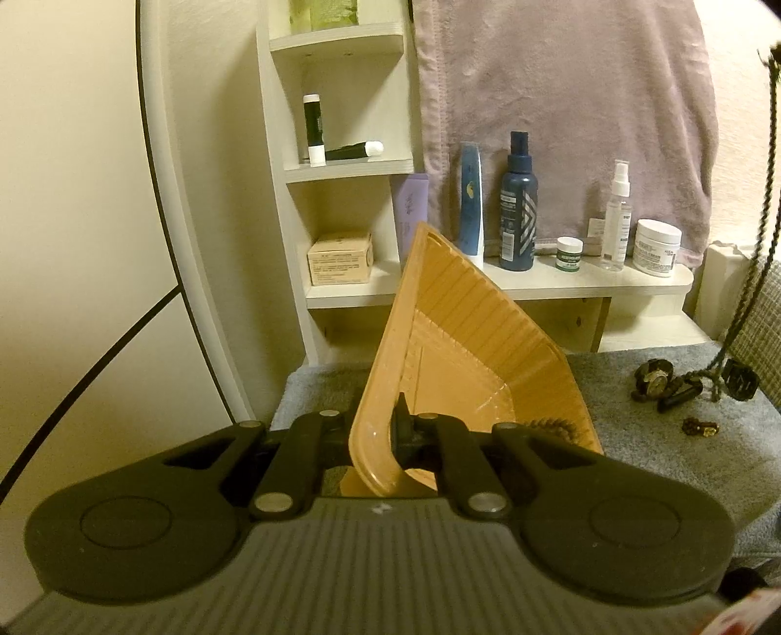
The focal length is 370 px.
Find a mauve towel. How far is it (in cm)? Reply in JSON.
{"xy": [561, 112], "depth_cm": 33.4}
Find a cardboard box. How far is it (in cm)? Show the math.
Location: (340, 258)
Opposite edges: (307, 260), (373, 256)
Apparent span = √((373 − 307)² + (260 − 256)²) = 66 px
Real span ≈ 7.1 cm
Distance from the camera = focal length × real span / apparent span = 370 × 7.1 / 66 = 39.8 cm
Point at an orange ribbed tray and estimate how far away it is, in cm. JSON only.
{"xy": [469, 351], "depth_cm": 35.6}
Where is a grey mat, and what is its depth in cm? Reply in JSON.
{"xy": [650, 439], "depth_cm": 26.8}
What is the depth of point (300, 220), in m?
0.364
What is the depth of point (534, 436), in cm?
8.1
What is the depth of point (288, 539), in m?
0.049
